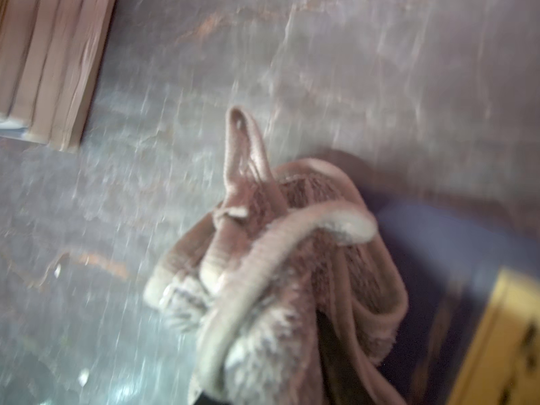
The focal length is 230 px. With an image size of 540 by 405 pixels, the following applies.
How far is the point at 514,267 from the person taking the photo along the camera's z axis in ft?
0.26

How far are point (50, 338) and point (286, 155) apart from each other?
233mm

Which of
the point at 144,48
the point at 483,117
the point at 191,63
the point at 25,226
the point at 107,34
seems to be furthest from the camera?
the point at 25,226

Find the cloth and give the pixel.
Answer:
(279,259)

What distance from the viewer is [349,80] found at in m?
0.11

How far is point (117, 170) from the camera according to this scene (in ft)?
0.59

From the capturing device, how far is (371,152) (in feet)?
0.34

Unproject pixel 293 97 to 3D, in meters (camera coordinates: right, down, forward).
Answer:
(0.013, -0.054, 0.124)

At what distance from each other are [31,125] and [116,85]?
6.2 centimetres

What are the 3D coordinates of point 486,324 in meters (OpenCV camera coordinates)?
(0.072, 0.038, 0.071)

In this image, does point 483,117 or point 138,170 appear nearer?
point 483,117

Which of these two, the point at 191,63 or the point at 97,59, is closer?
the point at 191,63

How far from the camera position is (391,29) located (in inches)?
4.16

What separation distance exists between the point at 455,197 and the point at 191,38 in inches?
7.22

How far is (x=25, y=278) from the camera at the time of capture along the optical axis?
218 millimetres

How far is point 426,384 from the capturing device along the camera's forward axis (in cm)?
8.7

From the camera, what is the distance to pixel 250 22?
14.2 centimetres

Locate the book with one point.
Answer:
(538, 344)

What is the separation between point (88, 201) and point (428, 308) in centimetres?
23.7
